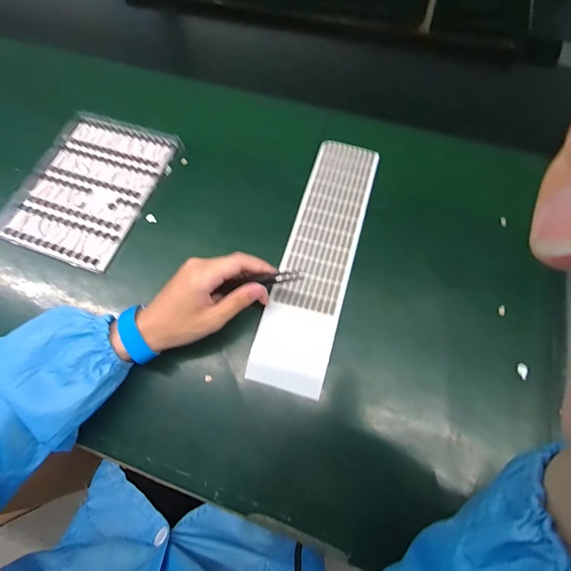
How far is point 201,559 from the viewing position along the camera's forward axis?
41.3 cm

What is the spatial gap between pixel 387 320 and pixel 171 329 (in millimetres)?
260

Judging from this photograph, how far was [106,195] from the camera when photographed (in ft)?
1.42

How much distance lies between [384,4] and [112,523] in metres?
0.87

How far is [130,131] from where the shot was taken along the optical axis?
18.16 inches

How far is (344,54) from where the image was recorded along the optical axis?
0.56 meters

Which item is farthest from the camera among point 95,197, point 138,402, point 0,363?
point 95,197

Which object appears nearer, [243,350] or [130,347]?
[130,347]

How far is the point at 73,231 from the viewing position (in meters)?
0.42

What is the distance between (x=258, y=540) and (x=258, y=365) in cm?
26.2

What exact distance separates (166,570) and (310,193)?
45.4 cm

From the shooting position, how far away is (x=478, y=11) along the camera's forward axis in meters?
0.52

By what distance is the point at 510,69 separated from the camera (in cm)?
46.6

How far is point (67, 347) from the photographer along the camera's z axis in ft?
1.01

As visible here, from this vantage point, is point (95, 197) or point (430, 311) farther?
point (95, 197)

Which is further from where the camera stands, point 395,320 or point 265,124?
point 265,124

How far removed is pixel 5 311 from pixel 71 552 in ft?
0.92

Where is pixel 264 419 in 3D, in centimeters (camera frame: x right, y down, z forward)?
(-2.1, 13.7, 33.8)

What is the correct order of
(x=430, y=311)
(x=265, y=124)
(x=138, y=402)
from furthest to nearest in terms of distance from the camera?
1. (x=265, y=124)
2. (x=430, y=311)
3. (x=138, y=402)

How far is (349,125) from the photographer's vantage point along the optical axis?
1.568 ft

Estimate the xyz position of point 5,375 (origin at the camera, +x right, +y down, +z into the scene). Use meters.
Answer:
(-0.242, 0.078, 0.289)

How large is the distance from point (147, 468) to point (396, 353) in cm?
29.2

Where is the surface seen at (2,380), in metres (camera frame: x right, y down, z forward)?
(-0.244, 0.082, 0.287)
